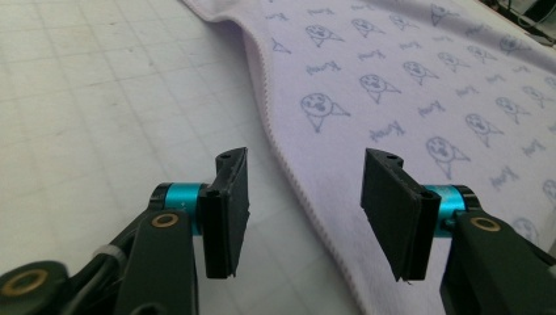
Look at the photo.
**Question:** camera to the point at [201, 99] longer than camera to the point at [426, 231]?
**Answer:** Yes

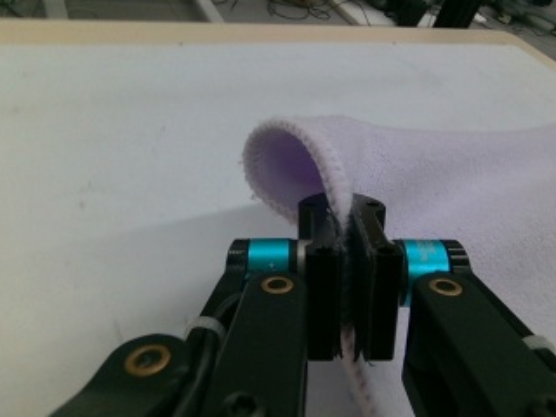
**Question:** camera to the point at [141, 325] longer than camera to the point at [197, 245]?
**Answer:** No

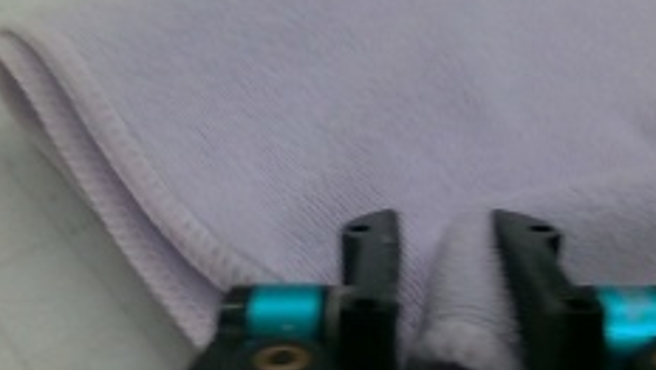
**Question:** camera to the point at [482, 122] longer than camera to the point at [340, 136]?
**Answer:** Yes

